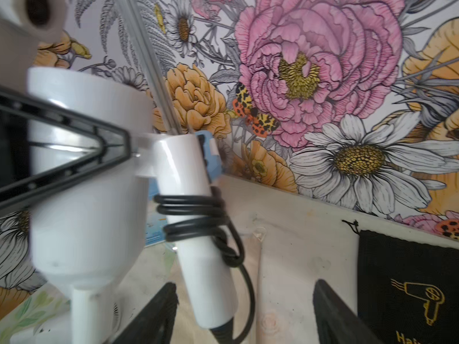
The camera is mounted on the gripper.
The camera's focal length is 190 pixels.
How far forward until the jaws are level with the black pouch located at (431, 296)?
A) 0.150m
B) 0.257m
A)
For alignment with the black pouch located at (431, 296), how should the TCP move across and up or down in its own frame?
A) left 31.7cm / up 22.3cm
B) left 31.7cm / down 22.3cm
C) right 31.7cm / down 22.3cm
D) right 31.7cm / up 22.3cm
C)
